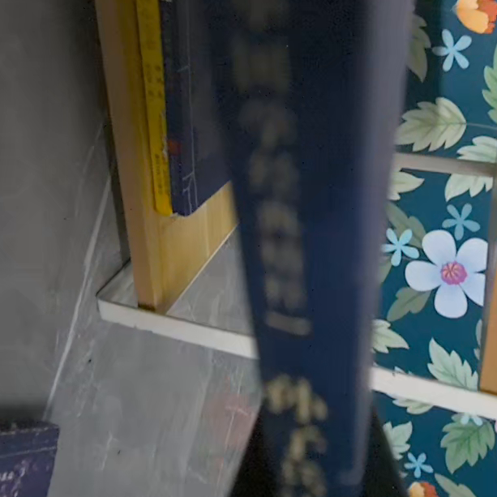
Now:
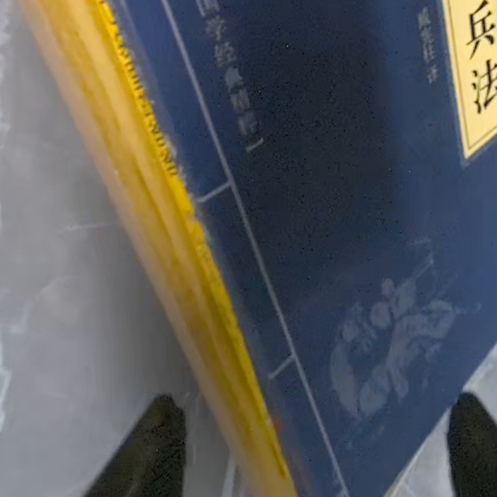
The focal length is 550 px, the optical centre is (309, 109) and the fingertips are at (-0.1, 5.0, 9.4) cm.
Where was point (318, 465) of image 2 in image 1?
[181, 153]
